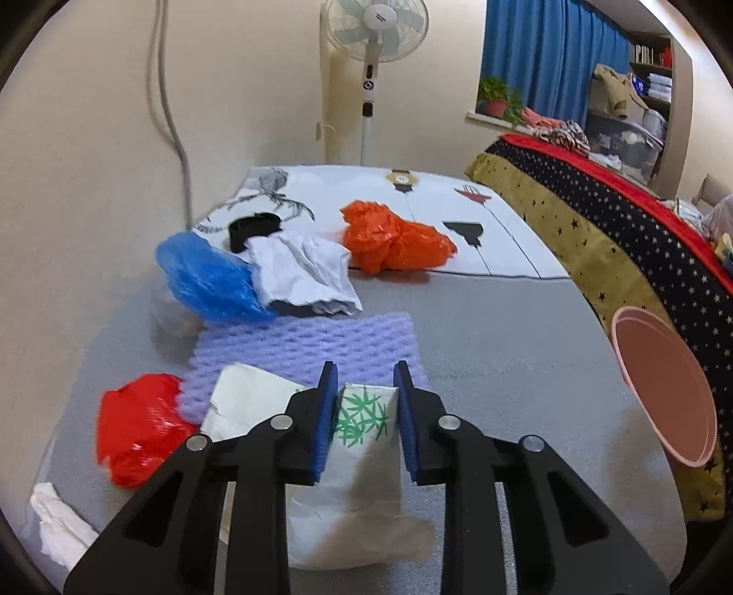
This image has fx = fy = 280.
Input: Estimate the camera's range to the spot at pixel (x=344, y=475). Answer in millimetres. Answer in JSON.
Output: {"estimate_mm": 93}
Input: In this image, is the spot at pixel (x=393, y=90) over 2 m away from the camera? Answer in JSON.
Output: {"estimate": false}
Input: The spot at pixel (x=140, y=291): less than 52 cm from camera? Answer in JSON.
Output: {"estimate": true}
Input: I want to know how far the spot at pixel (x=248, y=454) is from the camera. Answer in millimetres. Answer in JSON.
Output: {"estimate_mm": 62}
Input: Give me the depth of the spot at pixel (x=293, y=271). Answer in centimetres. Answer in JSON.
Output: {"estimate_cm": 20.0}
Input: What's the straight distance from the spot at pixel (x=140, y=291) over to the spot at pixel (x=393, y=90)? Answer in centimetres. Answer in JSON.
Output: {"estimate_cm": 145.0}
